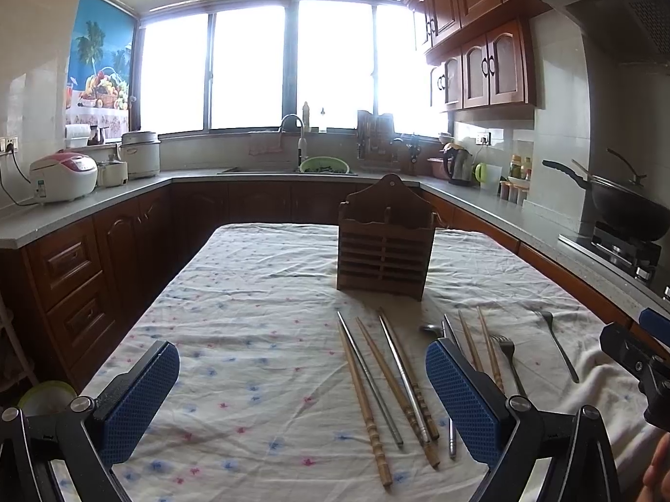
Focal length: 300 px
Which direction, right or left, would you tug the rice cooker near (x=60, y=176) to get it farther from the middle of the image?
left

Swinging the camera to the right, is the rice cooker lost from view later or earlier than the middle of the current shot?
earlier

